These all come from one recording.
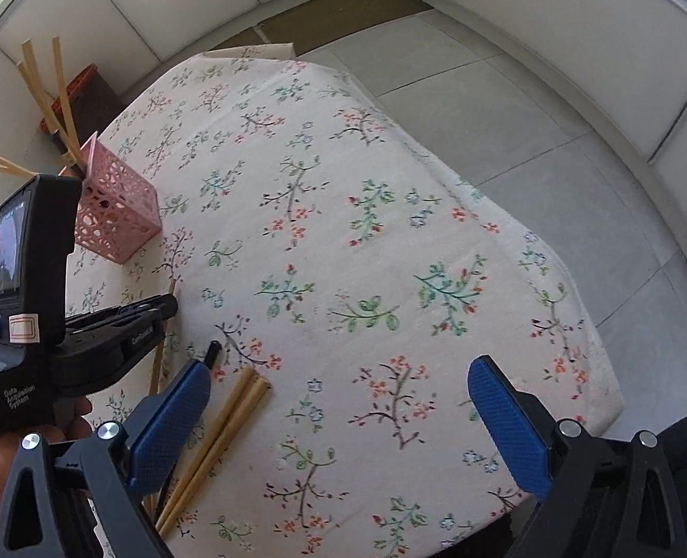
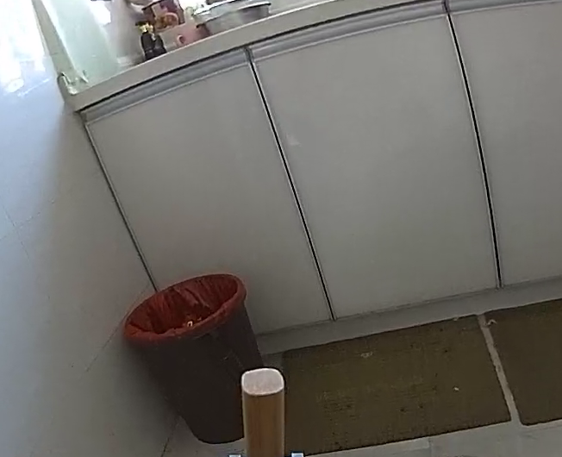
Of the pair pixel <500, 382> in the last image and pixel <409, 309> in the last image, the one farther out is pixel <409, 309> in the last image.
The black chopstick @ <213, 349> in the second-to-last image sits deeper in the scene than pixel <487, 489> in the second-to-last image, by 7 centimetres.
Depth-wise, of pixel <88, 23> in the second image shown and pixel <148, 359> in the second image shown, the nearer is pixel <148, 359> in the second image shown.
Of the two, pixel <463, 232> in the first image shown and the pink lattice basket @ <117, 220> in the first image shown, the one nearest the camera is pixel <463, 232> in the first image shown.
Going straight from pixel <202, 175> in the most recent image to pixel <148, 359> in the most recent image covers 41 centimetres.
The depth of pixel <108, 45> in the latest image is 129 centimetres.
